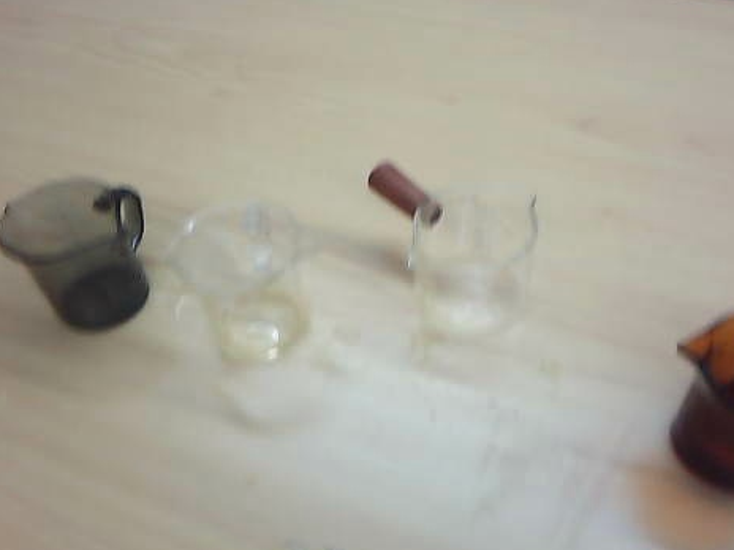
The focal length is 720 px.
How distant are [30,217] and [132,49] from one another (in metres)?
0.258

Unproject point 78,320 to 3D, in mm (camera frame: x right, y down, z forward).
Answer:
(-151, 24, 380)

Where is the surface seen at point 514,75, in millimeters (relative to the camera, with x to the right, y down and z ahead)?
(106, -143, 518)

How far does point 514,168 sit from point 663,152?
94mm

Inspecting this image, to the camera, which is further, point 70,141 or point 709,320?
point 70,141

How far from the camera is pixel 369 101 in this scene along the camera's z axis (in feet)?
1.669

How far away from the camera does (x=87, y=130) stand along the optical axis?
0.507 meters

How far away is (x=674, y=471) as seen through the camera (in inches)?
12.27

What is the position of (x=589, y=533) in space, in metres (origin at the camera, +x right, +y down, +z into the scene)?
(0.093, 0.108, 0.296)

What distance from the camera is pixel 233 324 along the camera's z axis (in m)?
0.379

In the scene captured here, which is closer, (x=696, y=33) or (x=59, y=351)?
(x=59, y=351)

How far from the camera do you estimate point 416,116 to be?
1.621 ft

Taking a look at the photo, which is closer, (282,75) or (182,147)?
(182,147)

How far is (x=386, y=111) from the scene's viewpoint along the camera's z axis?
50.0cm

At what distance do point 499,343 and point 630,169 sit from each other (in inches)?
6.31

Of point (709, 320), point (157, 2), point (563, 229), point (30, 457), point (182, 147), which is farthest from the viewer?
point (157, 2)

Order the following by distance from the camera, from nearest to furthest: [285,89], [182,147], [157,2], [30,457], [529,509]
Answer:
1. [529,509]
2. [30,457]
3. [182,147]
4. [285,89]
5. [157,2]

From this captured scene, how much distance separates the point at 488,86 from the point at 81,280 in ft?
1.004

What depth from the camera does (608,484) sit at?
0.310 m

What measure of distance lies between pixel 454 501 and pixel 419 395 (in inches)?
2.19

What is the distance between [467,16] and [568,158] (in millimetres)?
184

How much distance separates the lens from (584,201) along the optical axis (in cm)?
42.9

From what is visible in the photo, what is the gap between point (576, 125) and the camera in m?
0.477
